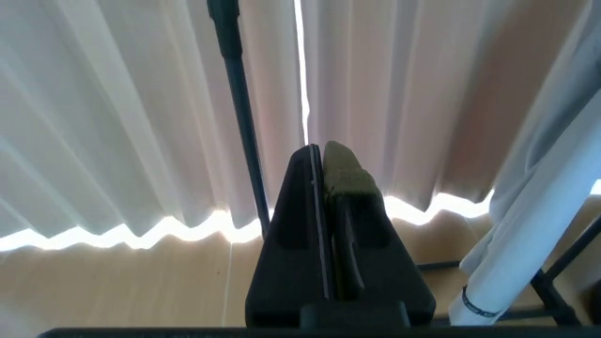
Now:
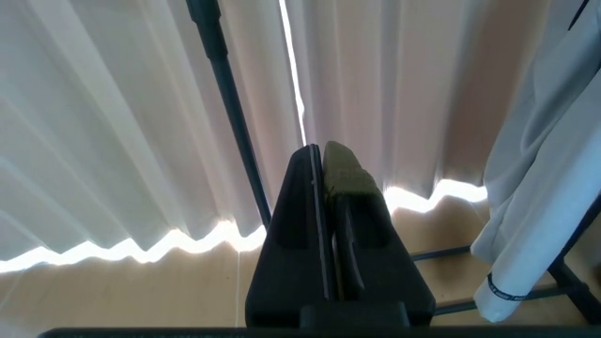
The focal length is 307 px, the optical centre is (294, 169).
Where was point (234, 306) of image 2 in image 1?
[223, 299]
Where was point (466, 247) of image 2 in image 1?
[456, 262]
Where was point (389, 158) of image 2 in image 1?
[389, 166]
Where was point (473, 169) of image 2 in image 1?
[472, 185]
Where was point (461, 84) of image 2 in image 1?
[469, 100]
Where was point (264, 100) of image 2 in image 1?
[271, 99]
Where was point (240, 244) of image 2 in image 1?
[233, 235]
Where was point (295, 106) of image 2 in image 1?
[300, 106]
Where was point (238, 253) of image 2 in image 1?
[231, 244]
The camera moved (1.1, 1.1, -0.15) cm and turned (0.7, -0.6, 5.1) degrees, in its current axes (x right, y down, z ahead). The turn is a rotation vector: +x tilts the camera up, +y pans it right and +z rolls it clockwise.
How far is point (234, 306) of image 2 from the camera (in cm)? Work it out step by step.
Match in image 1: (223, 299)
Lens distortion: small
Corrected for the turn = (223, 299) rotated by (-0.7, 0.6, -5.1) degrees = (238, 309)
Shift in x = 238 - 234 = 4 px, too small to triangulate
Depth by eye ~ 89.6 cm
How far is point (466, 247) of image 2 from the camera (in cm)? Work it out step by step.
Match in image 1: (456, 262)
Lens distortion: small
Corrected for the turn = (456, 262) rotated by (-0.7, 0.6, -5.1) degrees = (469, 252)
Shift in y = 252 - 247 = 5 px, too small to triangulate
Depth by eye ~ 90.7 cm
